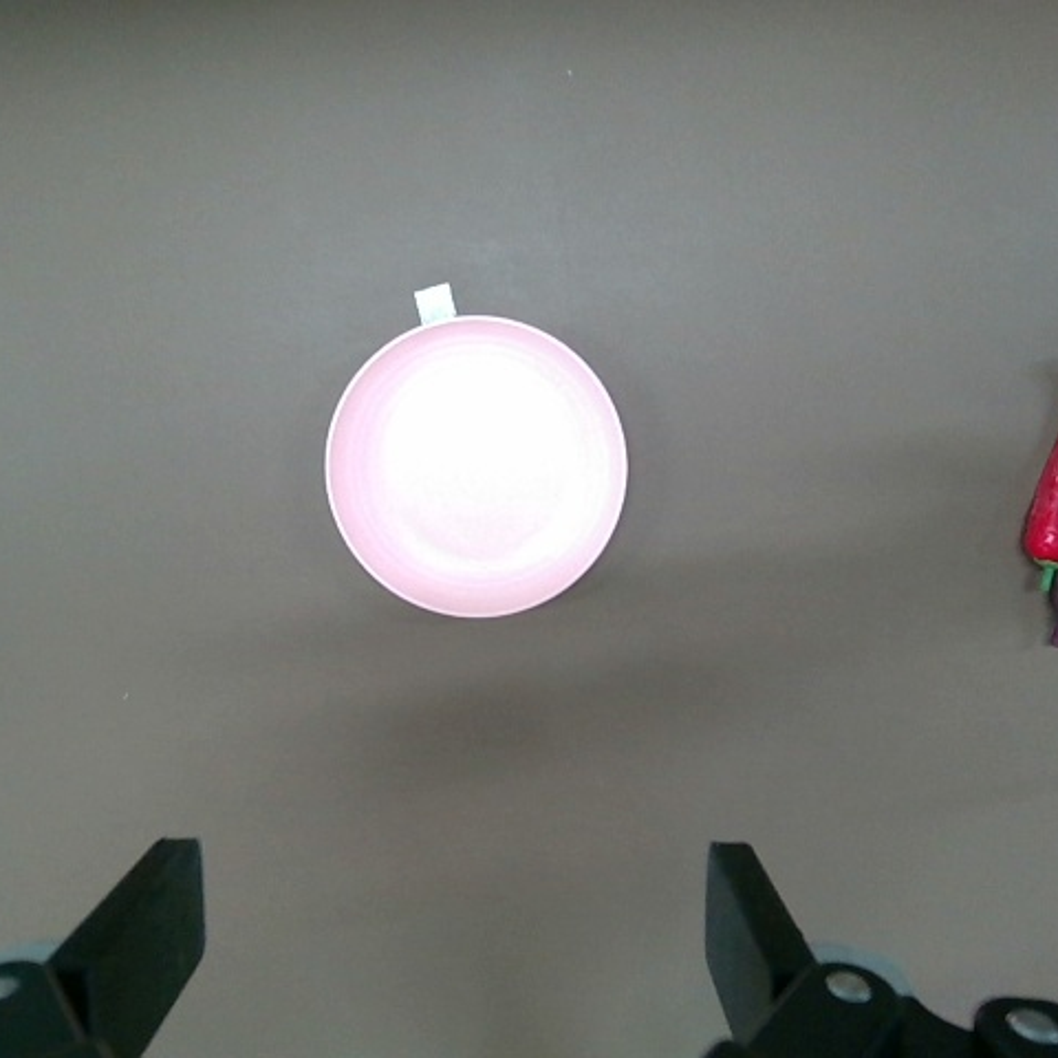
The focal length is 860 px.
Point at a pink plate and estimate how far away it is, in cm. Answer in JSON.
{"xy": [477, 450], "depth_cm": 58.0}
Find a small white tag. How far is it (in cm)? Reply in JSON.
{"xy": [433, 303], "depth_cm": 57.0}
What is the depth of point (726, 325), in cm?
57.3
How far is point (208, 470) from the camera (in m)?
0.58
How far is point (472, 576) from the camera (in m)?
0.59
